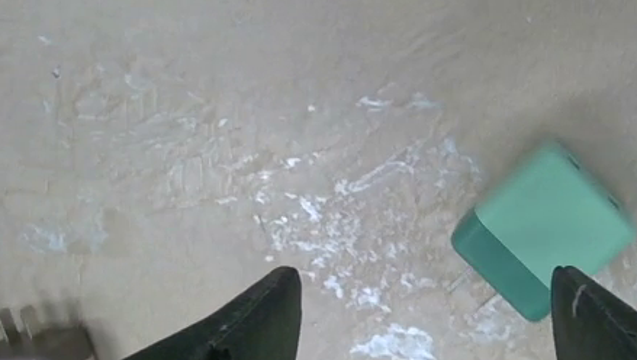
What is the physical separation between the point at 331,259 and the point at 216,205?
50 millimetres

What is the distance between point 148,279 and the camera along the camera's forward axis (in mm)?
276

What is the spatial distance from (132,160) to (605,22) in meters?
0.184

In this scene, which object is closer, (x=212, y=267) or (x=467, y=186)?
(x=467, y=186)

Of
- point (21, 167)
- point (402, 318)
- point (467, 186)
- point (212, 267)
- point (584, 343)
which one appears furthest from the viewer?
point (21, 167)

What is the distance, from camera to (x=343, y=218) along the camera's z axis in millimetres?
237

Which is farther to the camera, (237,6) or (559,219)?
(237,6)

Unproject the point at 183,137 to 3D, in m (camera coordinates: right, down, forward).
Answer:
(-0.050, -0.016, 0.254)

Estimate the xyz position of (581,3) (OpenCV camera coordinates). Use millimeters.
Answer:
(82, -56, 190)

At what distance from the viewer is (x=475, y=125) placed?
0.693 ft

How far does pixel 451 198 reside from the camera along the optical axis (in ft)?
0.721

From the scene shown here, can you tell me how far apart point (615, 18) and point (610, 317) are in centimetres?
12.2

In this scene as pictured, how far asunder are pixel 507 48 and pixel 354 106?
57 mm

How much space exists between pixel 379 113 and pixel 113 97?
0.106 metres

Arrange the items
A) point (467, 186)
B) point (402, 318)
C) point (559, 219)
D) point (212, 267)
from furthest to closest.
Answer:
point (212, 267) > point (402, 318) > point (467, 186) > point (559, 219)

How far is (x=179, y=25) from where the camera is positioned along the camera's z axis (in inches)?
9.60

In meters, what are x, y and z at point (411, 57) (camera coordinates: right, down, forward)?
(0.032, -0.041, 0.214)

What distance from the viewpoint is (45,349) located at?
278 millimetres

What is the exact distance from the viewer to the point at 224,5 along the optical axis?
0.235 m

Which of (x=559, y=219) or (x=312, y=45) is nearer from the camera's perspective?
(x=559, y=219)

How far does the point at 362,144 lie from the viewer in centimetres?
22.8

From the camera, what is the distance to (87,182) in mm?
275

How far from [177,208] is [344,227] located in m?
0.069
